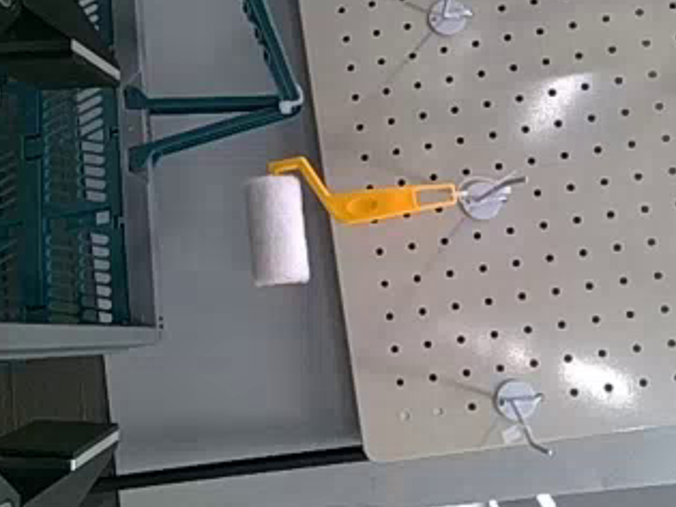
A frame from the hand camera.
- Range to the surface at (526,129)?
- 16.1 inches.
- How far from the camera would you say the surface at (211,368) is?
- 18.2 inches.
- From where this photo was taken, how far away is the surface at (389,460)?
- 15.6 inches.
- As seen in the photo, which lies farther from the camera: the surface at (629,357) or the surface at (110,263)?
- The surface at (629,357).
- What's the distance from my viewpoint to the surface at (621,327)?
- 15.2 inches.
- How far does the camera sit from the surface at (505,177)?
- 16.0 inches.
- How far is the surface at (621,327) to the surface at (389,460)?
- 8.9 inches.
